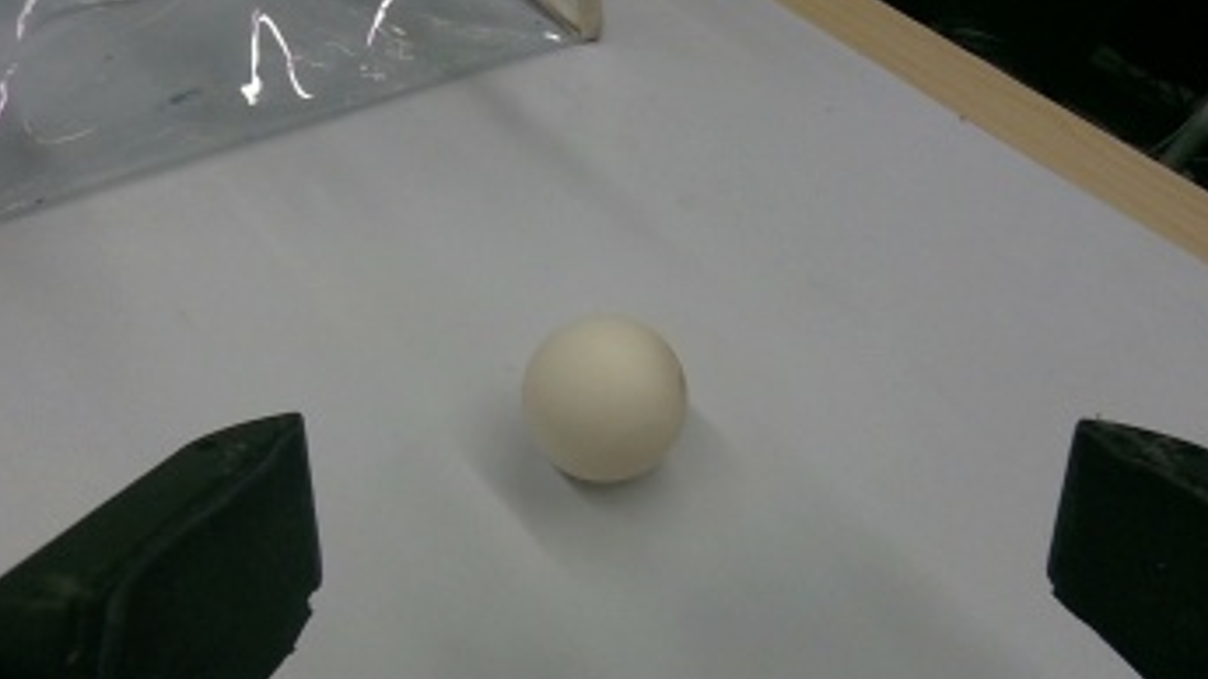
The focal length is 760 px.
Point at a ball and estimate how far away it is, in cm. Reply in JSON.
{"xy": [607, 400], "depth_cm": 16.7}
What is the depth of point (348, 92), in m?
0.279
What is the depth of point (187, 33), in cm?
28.8
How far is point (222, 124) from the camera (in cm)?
26.0
